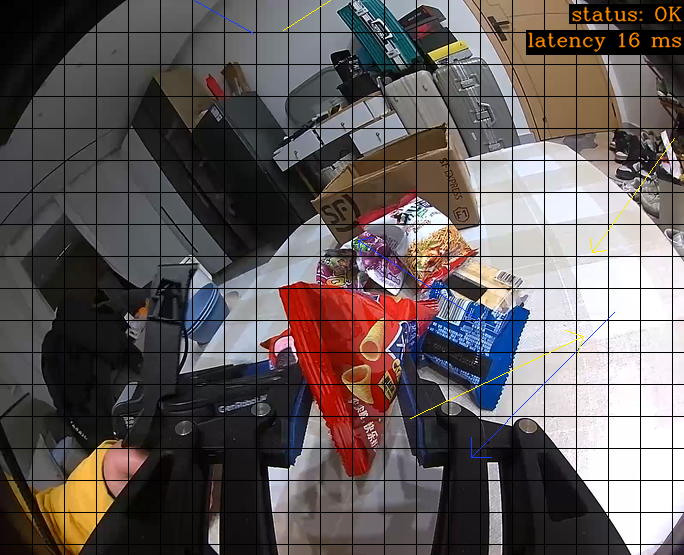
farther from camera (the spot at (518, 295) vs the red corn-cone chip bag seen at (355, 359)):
the spot at (518, 295)
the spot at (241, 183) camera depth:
2.055 meters
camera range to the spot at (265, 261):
2.391 meters
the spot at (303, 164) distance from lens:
1.938 meters
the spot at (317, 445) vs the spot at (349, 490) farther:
the spot at (317, 445)
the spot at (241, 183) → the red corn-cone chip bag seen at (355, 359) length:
2.434 meters
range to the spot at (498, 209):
0.283 meters
